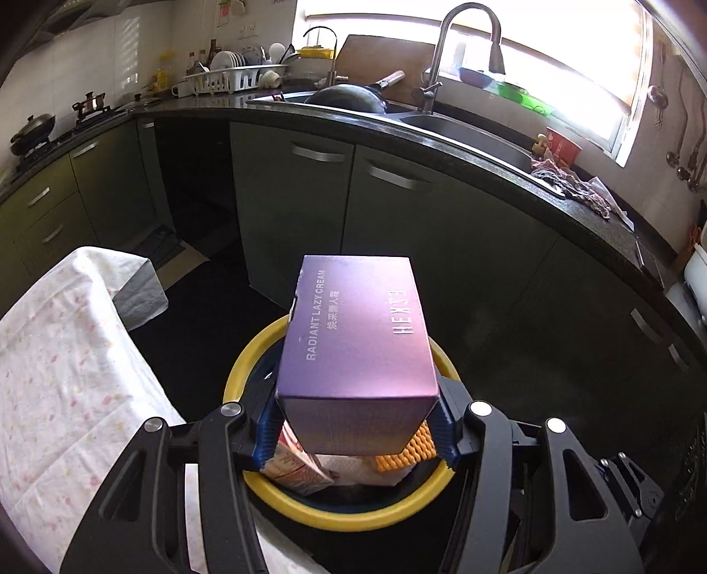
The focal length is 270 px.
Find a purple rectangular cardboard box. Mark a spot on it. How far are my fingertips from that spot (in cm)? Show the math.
Where the fingertips would meet: at (350, 362), depth ≈ 13.1 cm
Purple rectangular cardboard box: at (357, 379), depth ≈ 8.6 cm
Forward = object depth - fingertip depth = 8.6 - 13.1 = -4.5 cm
Right of the fingertips ≈ 0.2 cm
Down from the fingertips ≈ -0.6 cm
Total distance = √(forward² + right² + down²) = √((-4.5)² + 0.2² + (-0.6)²) = 4.5 cm
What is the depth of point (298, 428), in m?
0.099
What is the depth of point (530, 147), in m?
0.665
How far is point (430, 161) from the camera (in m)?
0.409
